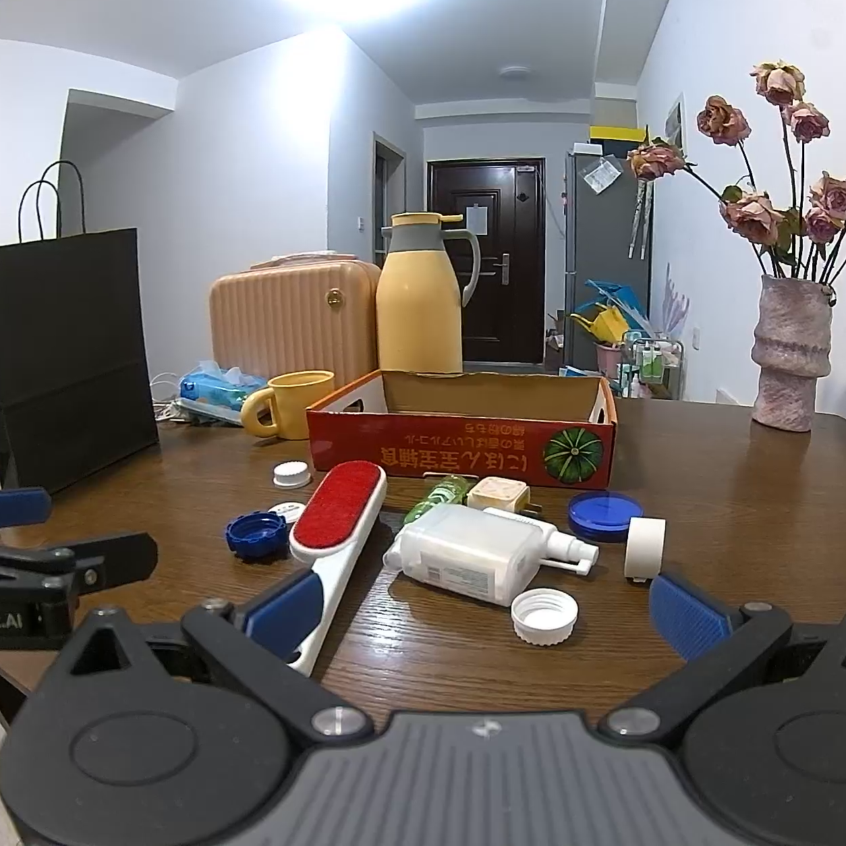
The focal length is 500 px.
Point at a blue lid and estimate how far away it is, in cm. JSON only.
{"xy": [606, 509], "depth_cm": 43.1}
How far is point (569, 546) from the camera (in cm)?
36.3
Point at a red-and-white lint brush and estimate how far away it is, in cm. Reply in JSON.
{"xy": [336, 519], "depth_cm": 36.4}
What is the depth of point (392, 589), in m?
0.345
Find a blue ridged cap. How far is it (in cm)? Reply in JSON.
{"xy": [256, 534], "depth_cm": 39.7}
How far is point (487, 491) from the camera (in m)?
0.425
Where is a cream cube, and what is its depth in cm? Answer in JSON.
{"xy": [498, 494], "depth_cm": 42.1}
